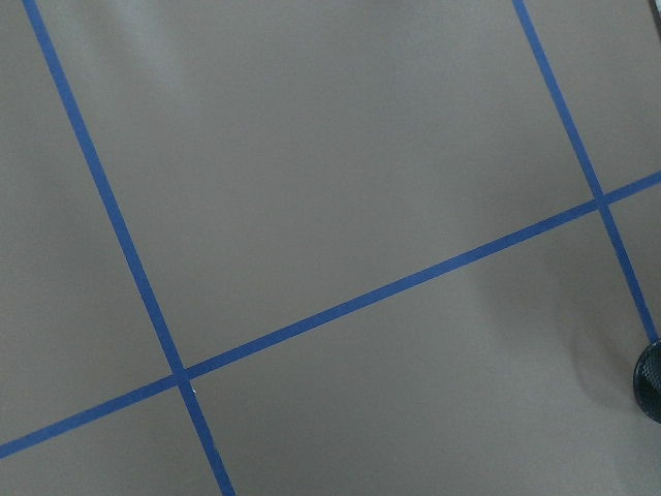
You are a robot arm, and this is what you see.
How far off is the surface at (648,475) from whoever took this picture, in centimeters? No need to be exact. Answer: Somewhere near 43 cm.
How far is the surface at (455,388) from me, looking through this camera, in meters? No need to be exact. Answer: 0.42 m, roughly.
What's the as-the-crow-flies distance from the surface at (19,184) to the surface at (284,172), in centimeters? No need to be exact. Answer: They're about 22 cm apart.
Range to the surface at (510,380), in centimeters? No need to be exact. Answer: Close to 42 cm.
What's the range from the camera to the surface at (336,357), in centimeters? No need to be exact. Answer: The depth is 41 cm.
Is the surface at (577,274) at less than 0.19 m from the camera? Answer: Nope
